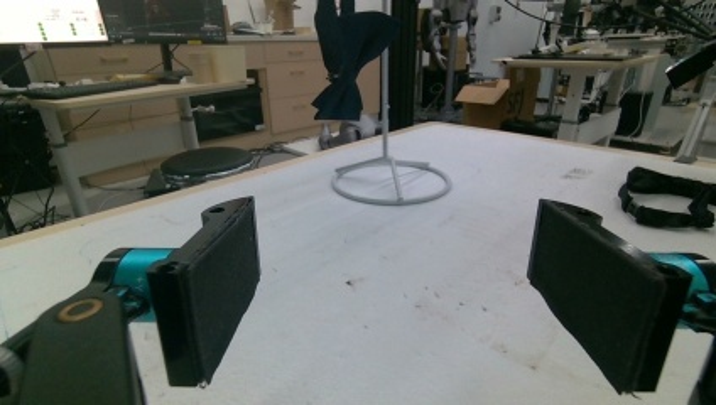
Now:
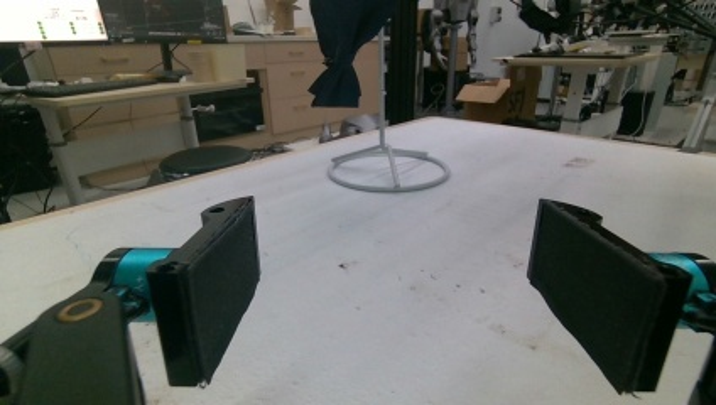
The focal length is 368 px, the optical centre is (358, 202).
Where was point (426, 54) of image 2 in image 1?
[425, 53]
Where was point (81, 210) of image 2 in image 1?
[91, 222]
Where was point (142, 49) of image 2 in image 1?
[142, 50]
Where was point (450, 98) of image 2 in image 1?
[449, 98]
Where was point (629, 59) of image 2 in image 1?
[627, 62]
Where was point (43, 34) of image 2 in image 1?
[43, 36]
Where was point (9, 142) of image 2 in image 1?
[8, 142]
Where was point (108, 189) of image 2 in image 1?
[108, 189]
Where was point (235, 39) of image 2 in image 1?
[235, 39]
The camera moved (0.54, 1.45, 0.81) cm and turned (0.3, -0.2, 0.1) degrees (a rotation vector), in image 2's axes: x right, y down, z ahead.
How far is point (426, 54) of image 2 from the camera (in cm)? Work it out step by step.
Same point in image 1: (425, 53)
Lens distortion: small
Corrected for the turn = (425, 53) rotated by (-0.3, 0.2, -0.1) degrees = (426, 55)
Parallax in y = 55 - 54 = 1 px, too small to triangulate
Depth by eye ~ 355.2 cm
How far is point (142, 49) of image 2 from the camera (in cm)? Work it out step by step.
Same point in image 1: (142, 50)
Lens distortion: small
Corrected for the turn = (142, 50) rotated by (-0.3, 0.2, -0.1) degrees = (144, 53)
Parallax in y = 53 - 49 = 4 px, too small to triangulate
Depth by eye ~ 217.3 cm
